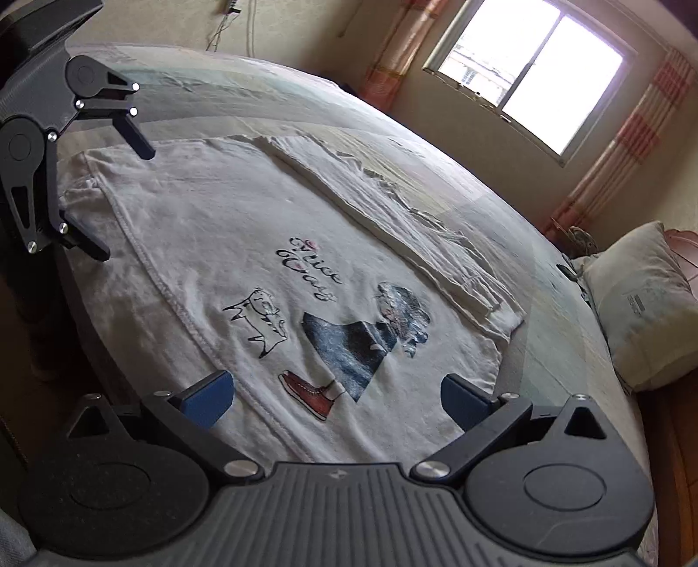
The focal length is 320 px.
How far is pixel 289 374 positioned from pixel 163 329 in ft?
0.286

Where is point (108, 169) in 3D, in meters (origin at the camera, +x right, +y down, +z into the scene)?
(-0.236, -0.134, 0.253)

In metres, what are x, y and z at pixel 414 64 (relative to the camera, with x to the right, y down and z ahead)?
(0.656, -2.017, 2.196)

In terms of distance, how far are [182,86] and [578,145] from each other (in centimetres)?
266.3

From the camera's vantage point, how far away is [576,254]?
1.516 m

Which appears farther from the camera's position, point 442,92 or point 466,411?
point 442,92

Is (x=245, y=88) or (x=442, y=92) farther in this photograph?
(x=442, y=92)

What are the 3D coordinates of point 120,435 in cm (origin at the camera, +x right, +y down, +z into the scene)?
(-5.2, 3.2, 6.0)

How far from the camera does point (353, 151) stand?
635mm

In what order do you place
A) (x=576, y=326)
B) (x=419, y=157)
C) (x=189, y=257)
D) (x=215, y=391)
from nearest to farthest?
1. (x=215, y=391)
2. (x=189, y=257)
3. (x=576, y=326)
4. (x=419, y=157)

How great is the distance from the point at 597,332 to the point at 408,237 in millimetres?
687

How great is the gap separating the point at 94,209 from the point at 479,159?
8.712 ft

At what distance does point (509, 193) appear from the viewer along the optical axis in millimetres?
2215

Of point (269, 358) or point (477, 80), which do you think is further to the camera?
point (477, 80)

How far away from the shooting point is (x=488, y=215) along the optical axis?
83.2 cm

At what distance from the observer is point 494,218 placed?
0.841 m

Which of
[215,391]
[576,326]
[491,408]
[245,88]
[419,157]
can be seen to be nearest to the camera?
[491,408]

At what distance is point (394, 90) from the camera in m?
2.298

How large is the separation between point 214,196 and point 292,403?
0.743 feet

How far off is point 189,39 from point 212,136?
1724 millimetres

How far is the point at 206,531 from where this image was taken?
40 mm

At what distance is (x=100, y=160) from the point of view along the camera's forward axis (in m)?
0.258

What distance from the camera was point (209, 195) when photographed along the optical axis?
0.990 ft
